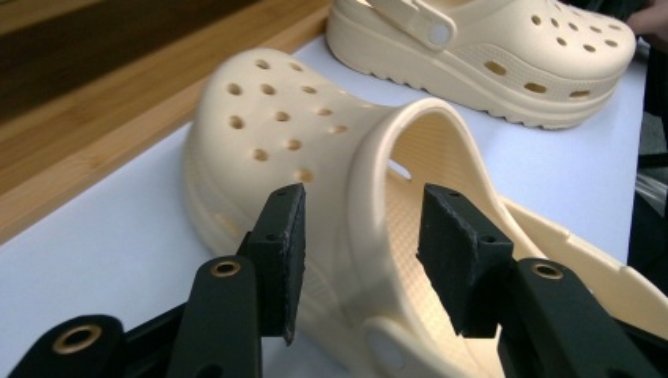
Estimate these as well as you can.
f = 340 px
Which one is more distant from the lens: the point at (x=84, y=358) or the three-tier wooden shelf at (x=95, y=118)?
The three-tier wooden shelf at (x=95, y=118) sits farther back.

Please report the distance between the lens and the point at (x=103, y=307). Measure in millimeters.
It's 170 mm away.

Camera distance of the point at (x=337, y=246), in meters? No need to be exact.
The point at (x=337, y=246) sits about 0.11 m away.

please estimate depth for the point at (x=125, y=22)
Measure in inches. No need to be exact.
It's roughly 12 in from the lens.

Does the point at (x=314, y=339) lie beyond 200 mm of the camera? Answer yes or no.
No

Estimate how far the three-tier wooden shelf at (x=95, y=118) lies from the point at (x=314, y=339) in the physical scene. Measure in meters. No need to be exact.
Roughly 0.21 m.

